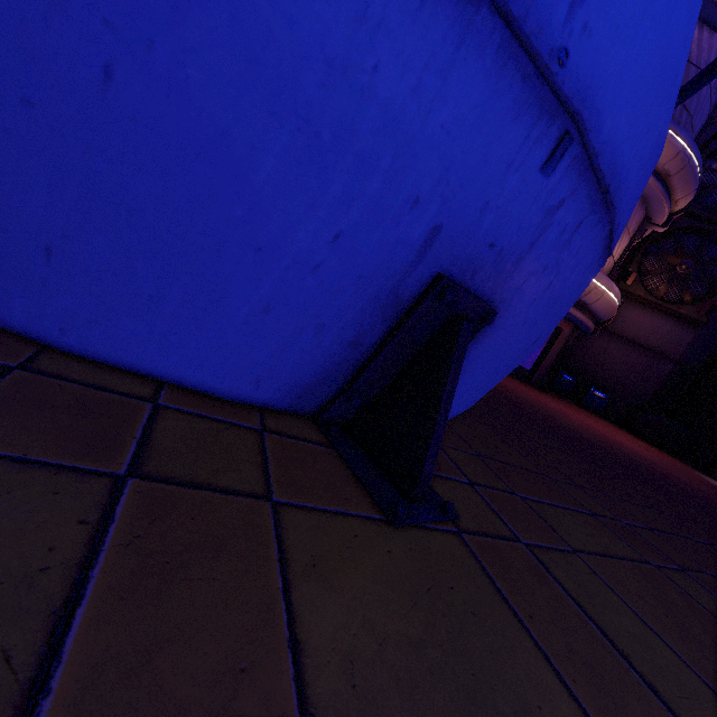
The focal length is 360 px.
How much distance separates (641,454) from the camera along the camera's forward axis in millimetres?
9484

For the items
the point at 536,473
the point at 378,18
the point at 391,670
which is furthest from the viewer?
the point at 536,473

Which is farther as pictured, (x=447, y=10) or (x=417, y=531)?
(x=417, y=531)

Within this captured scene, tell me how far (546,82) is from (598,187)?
683mm

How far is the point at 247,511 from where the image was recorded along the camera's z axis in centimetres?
112

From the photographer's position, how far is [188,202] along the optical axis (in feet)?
3.76

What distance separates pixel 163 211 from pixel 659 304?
22.2 metres

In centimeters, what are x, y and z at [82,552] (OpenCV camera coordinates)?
(-60, 43, 79)

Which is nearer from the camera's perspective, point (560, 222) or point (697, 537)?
point (560, 222)

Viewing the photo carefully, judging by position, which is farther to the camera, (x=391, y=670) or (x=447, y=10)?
(x=447, y=10)

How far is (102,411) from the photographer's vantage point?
1.23m

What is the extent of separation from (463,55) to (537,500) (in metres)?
2.50

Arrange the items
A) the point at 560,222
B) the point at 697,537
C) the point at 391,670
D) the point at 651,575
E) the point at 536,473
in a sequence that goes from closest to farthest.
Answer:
the point at 391,670 → the point at 560,222 → the point at 651,575 → the point at 536,473 → the point at 697,537

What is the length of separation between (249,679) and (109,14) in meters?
1.57

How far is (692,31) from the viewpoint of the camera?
185 centimetres

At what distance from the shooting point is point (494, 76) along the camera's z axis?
1.21 meters

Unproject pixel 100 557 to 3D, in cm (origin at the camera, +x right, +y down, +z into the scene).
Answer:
(-57, 44, 79)

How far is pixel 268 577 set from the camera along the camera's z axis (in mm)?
944

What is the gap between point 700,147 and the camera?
1702cm

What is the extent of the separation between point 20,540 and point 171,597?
1.09 feet

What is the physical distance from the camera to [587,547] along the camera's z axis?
2.12 metres

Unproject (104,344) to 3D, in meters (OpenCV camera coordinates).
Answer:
(-1.01, -0.06, 1.43)

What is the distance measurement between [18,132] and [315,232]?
866 mm
